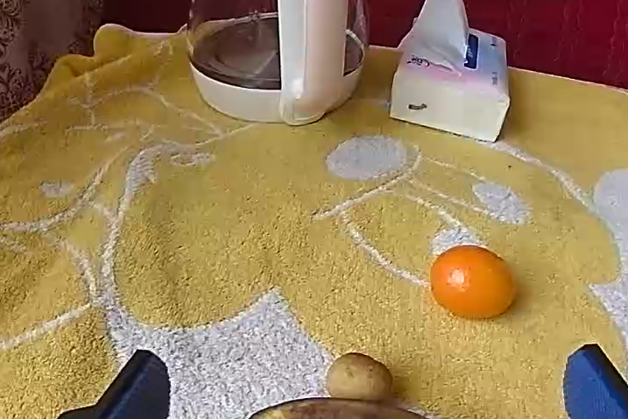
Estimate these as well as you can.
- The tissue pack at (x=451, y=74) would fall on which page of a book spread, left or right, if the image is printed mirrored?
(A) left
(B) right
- A
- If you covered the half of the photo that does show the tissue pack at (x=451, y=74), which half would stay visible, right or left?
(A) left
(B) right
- A
